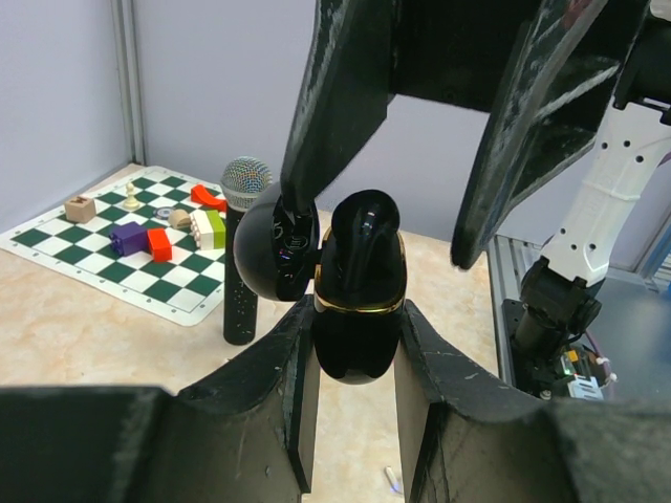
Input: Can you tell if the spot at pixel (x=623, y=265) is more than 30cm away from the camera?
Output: yes
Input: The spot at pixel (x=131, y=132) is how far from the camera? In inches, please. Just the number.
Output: 35.9
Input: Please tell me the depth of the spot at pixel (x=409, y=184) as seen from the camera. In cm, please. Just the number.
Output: 85.1
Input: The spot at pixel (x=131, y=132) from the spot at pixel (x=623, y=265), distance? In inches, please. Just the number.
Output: 39.2
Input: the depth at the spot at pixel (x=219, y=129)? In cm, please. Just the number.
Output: 88.4
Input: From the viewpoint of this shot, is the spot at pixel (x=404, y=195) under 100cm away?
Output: yes
